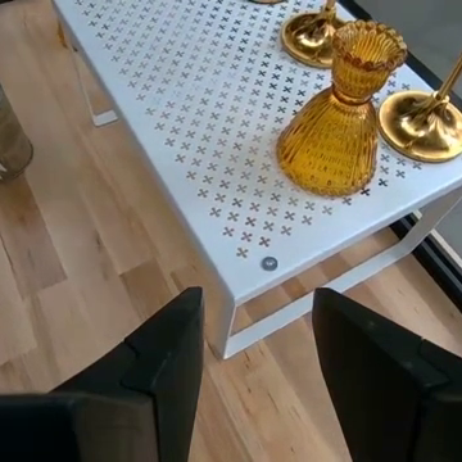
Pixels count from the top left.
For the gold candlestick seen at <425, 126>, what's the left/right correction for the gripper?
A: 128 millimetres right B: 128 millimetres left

A: 128 millimetres right

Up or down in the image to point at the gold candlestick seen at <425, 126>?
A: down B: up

B: up

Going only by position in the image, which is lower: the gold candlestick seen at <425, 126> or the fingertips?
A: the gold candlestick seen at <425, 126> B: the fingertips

B: the fingertips

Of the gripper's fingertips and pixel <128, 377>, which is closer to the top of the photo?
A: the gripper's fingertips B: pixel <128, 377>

A: the gripper's fingertips

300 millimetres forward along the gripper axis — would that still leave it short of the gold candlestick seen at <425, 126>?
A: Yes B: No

B: No

